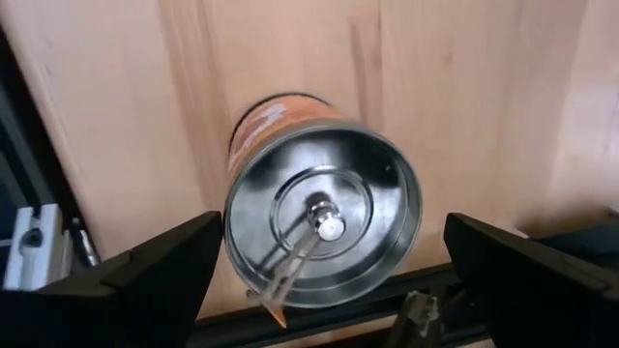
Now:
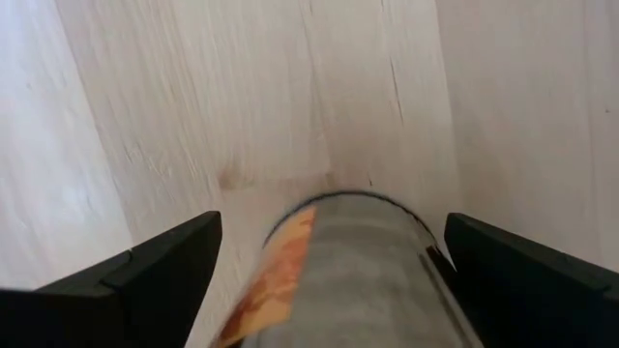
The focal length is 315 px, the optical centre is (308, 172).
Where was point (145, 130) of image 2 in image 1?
out of view
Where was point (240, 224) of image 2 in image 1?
out of view
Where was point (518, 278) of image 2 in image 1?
on the gripper
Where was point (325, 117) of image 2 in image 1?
out of view
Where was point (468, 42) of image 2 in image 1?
out of view
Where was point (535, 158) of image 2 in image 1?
out of view
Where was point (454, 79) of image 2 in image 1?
out of view
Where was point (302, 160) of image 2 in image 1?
out of view
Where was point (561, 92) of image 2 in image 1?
out of view
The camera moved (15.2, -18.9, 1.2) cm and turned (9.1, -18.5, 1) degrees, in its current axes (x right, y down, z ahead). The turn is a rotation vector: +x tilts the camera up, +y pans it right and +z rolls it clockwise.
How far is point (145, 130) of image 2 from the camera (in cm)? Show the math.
Match in image 1: out of view, so can't triangulate
Depth: about 13.2 cm
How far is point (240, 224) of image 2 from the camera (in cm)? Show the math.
Match in image 1: out of view, so can't triangulate
Depth: about 13.5 cm
